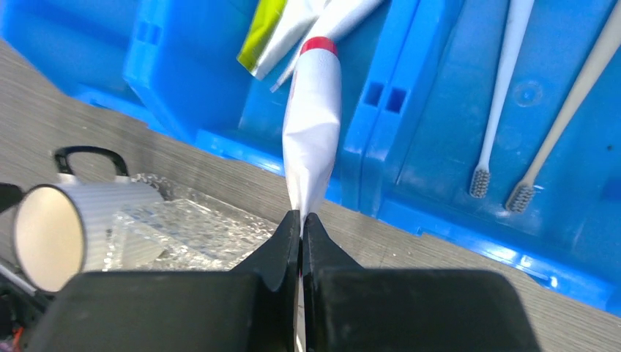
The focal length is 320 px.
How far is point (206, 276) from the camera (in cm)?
3.4
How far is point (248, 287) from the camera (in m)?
0.035
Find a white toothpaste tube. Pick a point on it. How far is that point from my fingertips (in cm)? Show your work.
Where the fingertips would meet: pixel (300, 218), depth: about 14.9 cm
White toothpaste tube: pixel (311, 127), depth: about 15.8 cm
Ahead = object depth - fingertip depth = 15.8 - 14.9 = 0.9 cm
Right of the fingertips: about 0.5 cm
Down from the fingertips: about -4.4 cm
Distance = sqrt(ahead^2 + right^2 + down^2) = sqrt(0.9^2 + 0.5^2 + (-4.4)^2) = 4.5 cm
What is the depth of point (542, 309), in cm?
22.4
